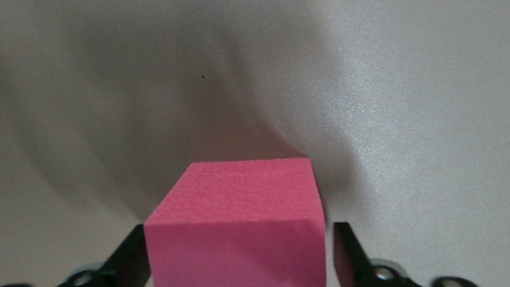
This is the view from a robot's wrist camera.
Is the matte pink-red foam cube less than 1.4 inches from the gripper's fingertips? (Y/N) N
